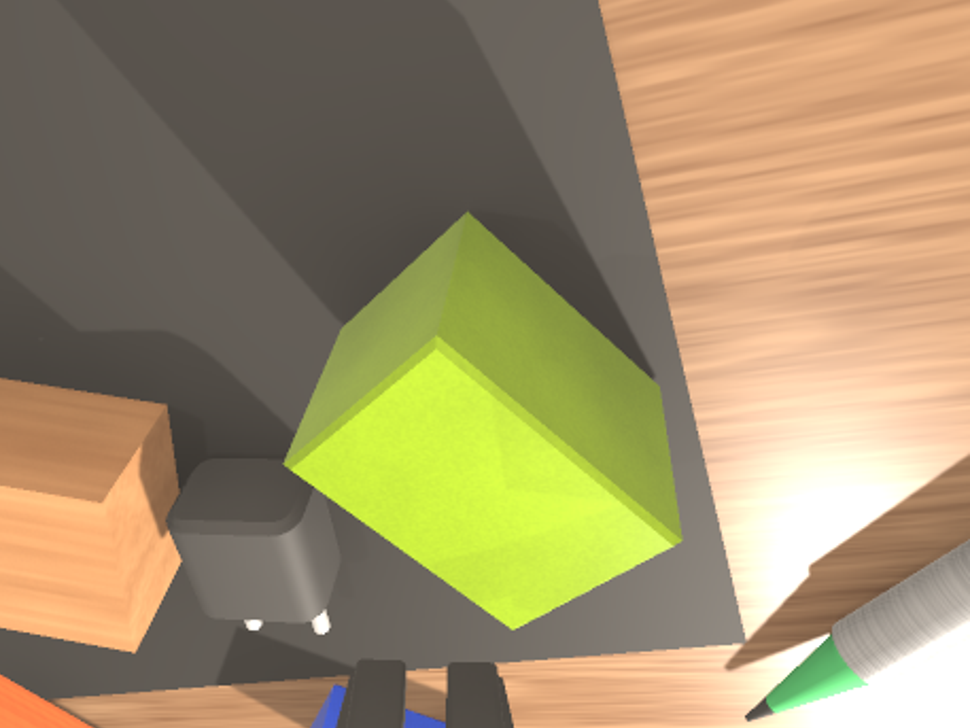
Input: Shift the hand to face the block at pixel <26, 506>: how much over and up or down?
A: 0.09 m right and 0.01 m up
B: 0.09 m left and 0.01 m up
Output: B
Input: Follow the gripper's pointing line: does it get within 0.024 m of the plug?
A: Yes
B: No
Output: B
Input: Would the gripper still be short of the block at pixel <26, 506> after advancing 0.02 m in the direction it points?
A: Yes
B: No
Output: A
Input: Along the hand's own axes, what displacement gets it to the spot at pixel <100, 130>?
A: 0.06 m left, 0.08 m down and 0.05 m forward
B: 0.06 m right, 0.08 m down and 0.05 m forward
C: 0.06 m left, 0.08 m up and 0.05 m forward
D: 0.06 m right, 0.08 m up and 0.05 m forward
Output: C
Input: Lateral offset direction of the marker relative to the TCP: left or right?
A: right
B: left
Output: A
Input: How far ahead of your fingertips is the marker, counting only the way the gripper faces?
A: 0.13 m
B: 0.05 m
C: 0.21 m
D: 0.09 m
Output: B
Input: Give the fingertip-relative position of the block at pixel <491, 431>, gripper frame.
A: 0.01 m right, 0.04 m down and 0.01 m forward
B: 0.01 m right, 0.04 m up and 0.01 m forward
Output: B
